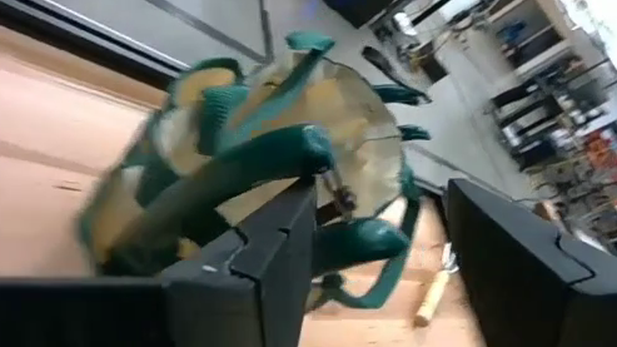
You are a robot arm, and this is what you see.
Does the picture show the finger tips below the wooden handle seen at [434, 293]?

no

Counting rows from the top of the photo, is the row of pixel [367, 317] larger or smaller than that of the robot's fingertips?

larger

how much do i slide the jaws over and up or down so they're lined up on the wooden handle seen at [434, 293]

right by 0.101 m, down by 0.308 m

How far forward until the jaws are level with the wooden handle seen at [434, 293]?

approximately 0.305 m

